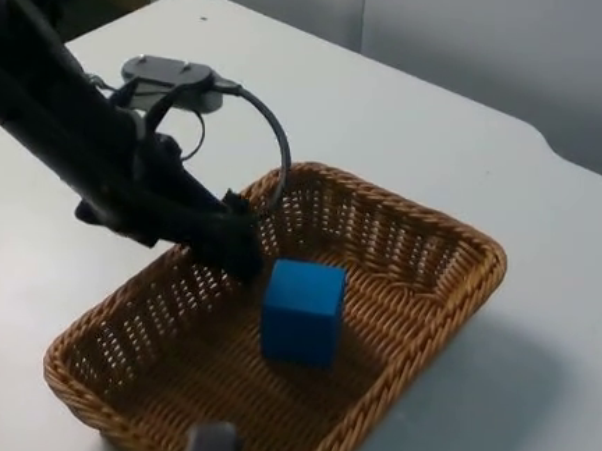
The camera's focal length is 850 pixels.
Is the blue cube small enough across to fit a 7.3 centimeters opening? Answer yes or no.
Yes
Range to the basket? In centimetres, please. Digits only.
62
Give me the depth of the blue cube. In centimetres, please. Digits only.
58
